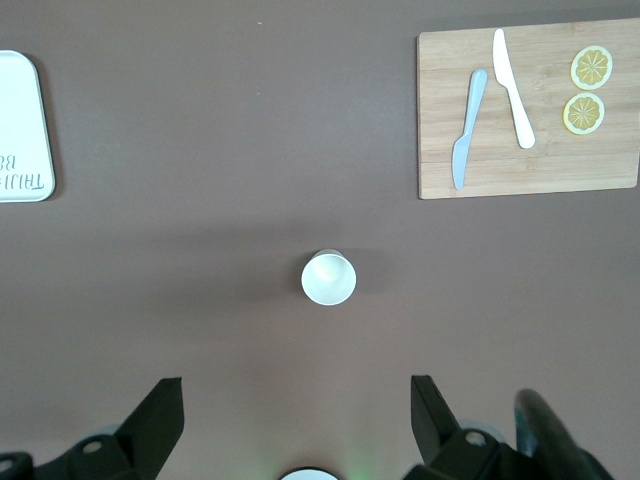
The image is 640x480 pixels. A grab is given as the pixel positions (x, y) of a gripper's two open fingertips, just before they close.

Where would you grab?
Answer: [[299, 275], [358, 274]]

